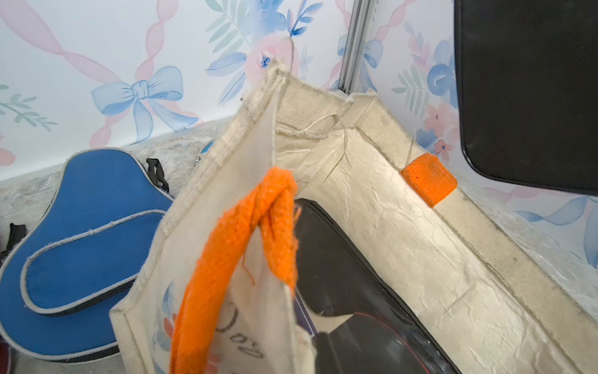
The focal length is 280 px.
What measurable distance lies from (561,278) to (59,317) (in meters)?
0.637

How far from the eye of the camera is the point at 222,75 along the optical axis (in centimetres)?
56.9

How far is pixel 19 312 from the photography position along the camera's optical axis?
286 millimetres

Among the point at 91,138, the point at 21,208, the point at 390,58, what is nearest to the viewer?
the point at 21,208

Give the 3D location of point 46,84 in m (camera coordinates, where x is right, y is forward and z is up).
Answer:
(-0.357, 0.419, 0.136)

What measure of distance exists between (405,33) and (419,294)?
1.858 ft

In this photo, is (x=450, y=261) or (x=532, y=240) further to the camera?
(x=532, y=240)

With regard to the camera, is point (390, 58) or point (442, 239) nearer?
point (442, 239)

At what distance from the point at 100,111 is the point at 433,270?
1.750 ft

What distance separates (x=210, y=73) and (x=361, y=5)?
1.265ft

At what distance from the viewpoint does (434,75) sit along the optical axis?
1.975 ft

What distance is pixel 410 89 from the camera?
0.659m

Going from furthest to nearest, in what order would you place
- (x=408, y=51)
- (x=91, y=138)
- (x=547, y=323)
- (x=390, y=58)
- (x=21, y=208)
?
(x=390, y=58)
(x=408, y=51)
(x=91, y=138)
(x=21, y=208)
(x=547, y=323)

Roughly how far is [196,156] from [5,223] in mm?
253

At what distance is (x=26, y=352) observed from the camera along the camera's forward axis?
0.267 m

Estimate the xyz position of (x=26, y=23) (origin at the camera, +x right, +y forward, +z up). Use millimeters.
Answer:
(-343, 373, 194)

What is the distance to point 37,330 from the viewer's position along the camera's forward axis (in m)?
0.278

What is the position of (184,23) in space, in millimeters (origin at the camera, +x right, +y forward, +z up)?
(-189, 480, 254)

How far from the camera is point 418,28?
0.597 metres

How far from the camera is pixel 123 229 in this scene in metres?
0.350

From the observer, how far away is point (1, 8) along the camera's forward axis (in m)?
0.355

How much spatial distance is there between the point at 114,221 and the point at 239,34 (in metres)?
0.381
